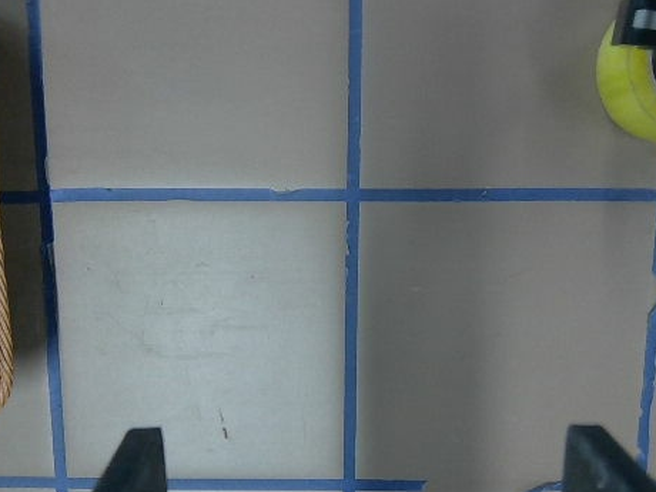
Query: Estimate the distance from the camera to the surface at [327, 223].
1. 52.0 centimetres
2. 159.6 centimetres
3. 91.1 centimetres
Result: 1
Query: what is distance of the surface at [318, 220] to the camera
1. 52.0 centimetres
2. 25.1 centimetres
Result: 1
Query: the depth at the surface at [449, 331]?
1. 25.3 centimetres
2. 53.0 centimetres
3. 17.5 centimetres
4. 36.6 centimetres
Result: 2
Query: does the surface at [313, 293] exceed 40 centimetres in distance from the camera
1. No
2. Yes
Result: 2
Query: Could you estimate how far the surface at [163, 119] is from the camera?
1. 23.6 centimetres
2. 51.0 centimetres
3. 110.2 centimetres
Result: 2
